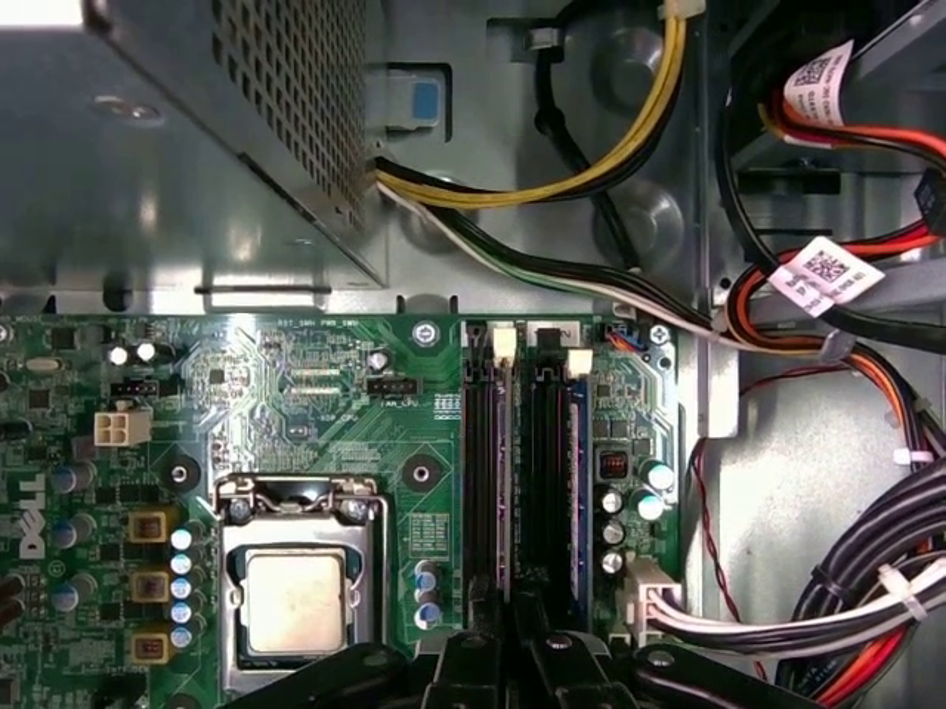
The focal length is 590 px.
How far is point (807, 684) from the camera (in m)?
0.14
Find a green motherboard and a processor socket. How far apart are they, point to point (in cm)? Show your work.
Green motherboard: at (169, 442), depth ≈ 18.2 cm
Processor socket: at (293, 612), depth ≈ 17.6 cm
Gap across the image ≈ 6.5 cm
Depth gap = 18.2 - 17.6 = 0.6 cm
Straight-line distance = √(gap across the image² + depth gap²) = √(6.5² + 0.6²) = 6.5 cm
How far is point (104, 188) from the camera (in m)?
0.08
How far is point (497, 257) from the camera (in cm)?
17.5
